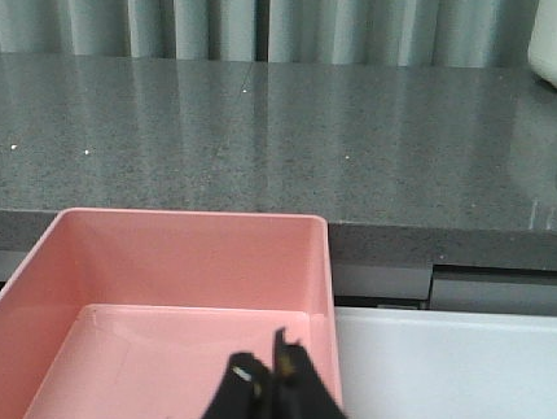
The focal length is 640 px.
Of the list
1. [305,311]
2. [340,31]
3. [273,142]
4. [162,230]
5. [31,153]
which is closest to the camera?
[162,230]

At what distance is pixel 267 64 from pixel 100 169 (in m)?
0.53

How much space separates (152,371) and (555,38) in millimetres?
771

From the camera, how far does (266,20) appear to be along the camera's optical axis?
115.3 cm

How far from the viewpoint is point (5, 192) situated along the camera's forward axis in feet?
2.04

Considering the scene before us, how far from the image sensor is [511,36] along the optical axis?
1156 millimetres

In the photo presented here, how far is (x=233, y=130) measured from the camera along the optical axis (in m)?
0.81

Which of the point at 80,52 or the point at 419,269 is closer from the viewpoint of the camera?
the point at 419,269

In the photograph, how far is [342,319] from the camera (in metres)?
0.61

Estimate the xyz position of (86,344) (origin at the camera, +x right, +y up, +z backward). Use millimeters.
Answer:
(-169, -118, -554)

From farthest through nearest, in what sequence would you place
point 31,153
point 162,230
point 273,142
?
1. point 273,142
2. point 31,153
3. point 162,230

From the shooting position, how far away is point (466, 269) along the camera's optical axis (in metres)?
0.63

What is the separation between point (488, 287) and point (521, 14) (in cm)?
69.1

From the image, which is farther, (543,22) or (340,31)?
(340,31)

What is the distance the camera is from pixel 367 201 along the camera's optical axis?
0.63 metres

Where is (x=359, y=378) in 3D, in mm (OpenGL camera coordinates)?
(68, -141, -535)

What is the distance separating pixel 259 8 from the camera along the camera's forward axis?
1.15 m

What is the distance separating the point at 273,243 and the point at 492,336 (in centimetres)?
22.0

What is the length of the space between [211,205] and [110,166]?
148 mm

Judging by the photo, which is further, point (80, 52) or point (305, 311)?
point (80, 52)

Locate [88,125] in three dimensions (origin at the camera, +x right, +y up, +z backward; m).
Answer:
(-0.243, 0.108, -0.812)

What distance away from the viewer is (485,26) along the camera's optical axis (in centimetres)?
113.3

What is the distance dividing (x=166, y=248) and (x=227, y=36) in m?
0.67
